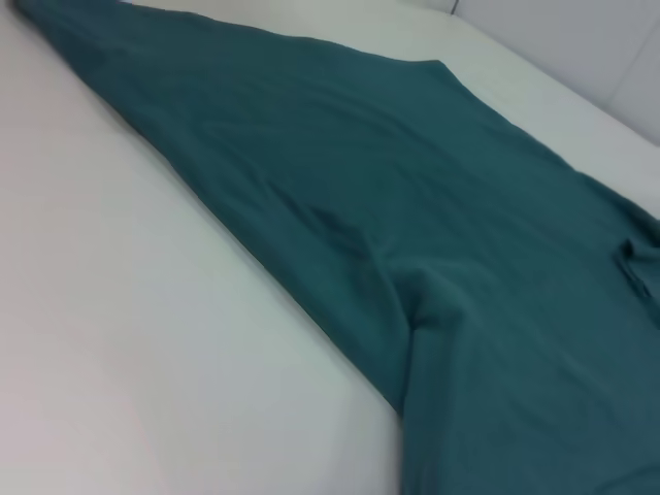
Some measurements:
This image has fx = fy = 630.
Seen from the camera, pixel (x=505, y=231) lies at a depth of 50 cm.
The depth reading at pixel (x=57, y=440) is 23 cm.
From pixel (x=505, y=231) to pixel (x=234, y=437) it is 32 cm.
